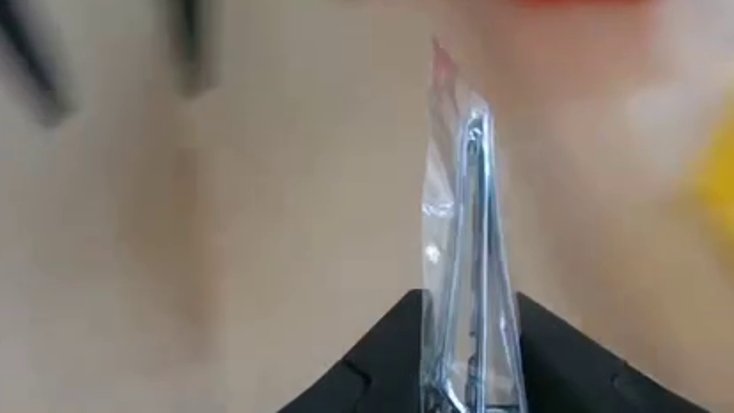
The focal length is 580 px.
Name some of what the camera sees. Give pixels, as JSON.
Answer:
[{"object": "clear sleeve", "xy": [467, 229]}]

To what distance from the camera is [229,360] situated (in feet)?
0.531

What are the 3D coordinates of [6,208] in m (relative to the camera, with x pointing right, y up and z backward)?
(-0.106, -0.001, -0.180)

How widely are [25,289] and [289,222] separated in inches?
2.94

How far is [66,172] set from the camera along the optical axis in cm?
18.8

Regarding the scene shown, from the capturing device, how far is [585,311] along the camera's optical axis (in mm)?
180

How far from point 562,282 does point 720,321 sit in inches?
2.23

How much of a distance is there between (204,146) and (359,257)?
0.065 meters

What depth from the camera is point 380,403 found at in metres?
0.064

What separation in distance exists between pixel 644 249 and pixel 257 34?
166mm

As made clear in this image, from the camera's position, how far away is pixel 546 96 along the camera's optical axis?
23.0 centimetres

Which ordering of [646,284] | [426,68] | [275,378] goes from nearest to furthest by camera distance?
1. [275,378]
2. [646,284]
3. [426,68]

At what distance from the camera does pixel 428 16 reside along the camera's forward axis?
0.247 metres

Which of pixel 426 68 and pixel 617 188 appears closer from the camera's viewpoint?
pixel 617 188

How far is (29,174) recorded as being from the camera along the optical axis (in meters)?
0.187

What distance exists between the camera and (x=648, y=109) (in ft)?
0.764

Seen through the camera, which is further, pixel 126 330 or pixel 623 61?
pixel 623 61

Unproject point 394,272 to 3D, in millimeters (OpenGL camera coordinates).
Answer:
(9, -21, -181)
